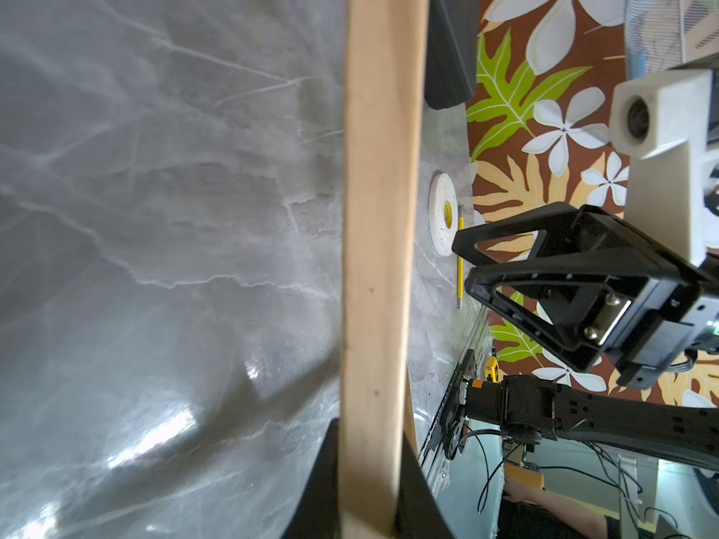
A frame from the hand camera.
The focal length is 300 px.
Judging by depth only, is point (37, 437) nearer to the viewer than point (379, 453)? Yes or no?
no
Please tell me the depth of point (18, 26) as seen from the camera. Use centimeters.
10.2cm
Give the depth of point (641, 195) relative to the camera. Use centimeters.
16.7cm
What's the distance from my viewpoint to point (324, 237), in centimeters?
23.7cm
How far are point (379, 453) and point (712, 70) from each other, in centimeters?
18.9cm
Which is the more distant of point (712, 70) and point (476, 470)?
point (476, 470)
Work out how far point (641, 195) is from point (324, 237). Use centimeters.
19.9cm
